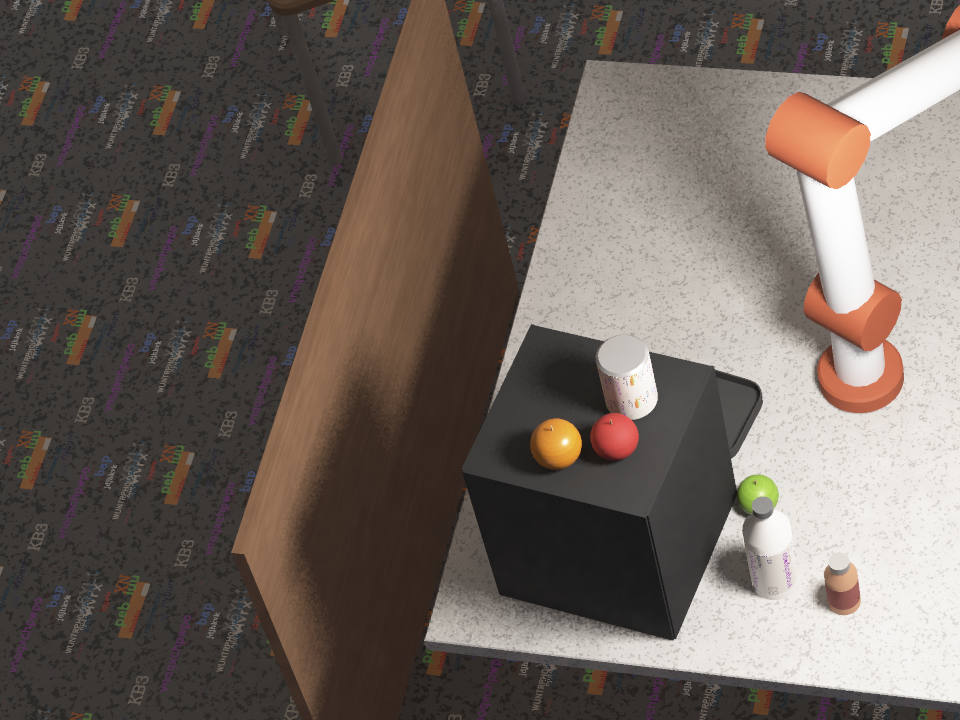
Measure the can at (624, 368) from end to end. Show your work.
Real size ≈ 12.4 cm
Endpoints: (617, 335), (636, 418)
Size in pixels = √((636 − 617)² + (418 − 335)²) = 85 px
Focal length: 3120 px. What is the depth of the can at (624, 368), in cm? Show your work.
Distance = focal length × real size / size in pixels = 3120 × 12.4 / 85 = 455.2 cm
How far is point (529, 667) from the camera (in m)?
5.342
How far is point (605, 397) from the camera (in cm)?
436.7
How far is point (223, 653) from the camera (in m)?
5.464
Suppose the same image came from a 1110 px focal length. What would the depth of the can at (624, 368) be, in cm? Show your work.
Distance = focal length × real size / size in pixels = 1110 × 12.4 / 85 = 161.9 cm
